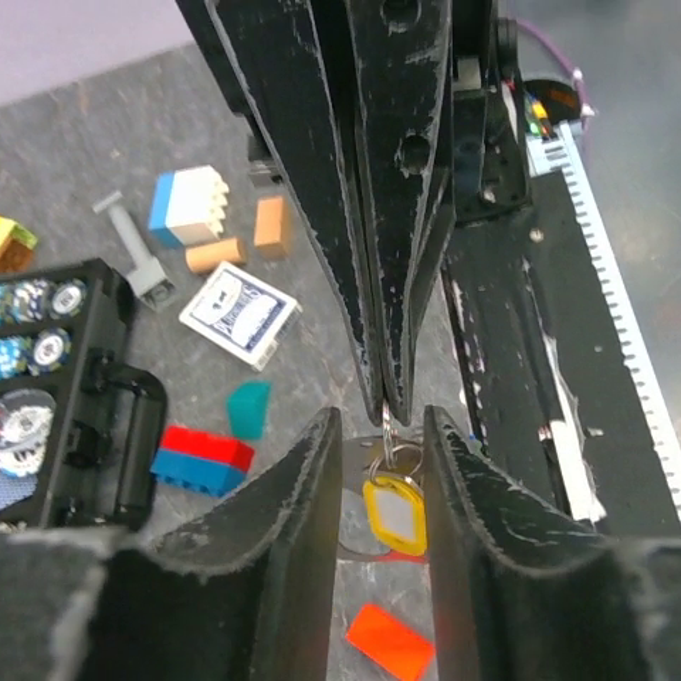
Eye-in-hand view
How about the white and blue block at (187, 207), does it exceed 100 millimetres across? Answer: No.
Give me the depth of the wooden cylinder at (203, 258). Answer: Close to 553 millimetres.
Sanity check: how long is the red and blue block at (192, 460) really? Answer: It comes to about 71 millimetres.
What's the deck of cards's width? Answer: 64 millimetres
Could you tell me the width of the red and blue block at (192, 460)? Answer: roughly 41 millimetres
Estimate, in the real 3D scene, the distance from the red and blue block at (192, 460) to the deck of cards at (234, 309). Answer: approx 132 millimetres
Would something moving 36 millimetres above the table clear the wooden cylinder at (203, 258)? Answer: Yes.
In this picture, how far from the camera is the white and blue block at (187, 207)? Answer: Close to 566 millimetres.
